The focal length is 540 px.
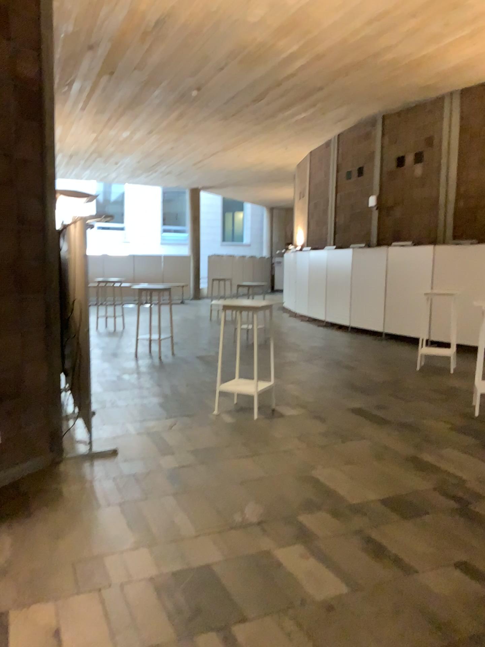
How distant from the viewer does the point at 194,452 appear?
174 inches

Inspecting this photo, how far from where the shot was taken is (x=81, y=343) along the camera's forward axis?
14.8 ft

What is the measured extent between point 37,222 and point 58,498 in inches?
77.5

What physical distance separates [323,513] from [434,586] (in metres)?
0.87

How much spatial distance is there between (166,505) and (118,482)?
52 cm

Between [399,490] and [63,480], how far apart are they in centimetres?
237

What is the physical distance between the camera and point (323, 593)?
100 inches

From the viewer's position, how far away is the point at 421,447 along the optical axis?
457 centimetres

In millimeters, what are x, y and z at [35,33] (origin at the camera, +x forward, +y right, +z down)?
(3811, -1465, -2014)

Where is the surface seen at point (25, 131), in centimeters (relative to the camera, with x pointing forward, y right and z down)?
(385, -155, -133)

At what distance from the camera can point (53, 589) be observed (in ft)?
8.43

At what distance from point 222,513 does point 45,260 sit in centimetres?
227

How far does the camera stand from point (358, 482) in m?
3.85

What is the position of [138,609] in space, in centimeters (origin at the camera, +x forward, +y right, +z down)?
(243, -46, 132)

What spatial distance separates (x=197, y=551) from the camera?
9.57 feet

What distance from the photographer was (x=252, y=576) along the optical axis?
8.80ft

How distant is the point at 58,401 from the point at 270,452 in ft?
5.84

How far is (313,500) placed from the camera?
355 centimetres
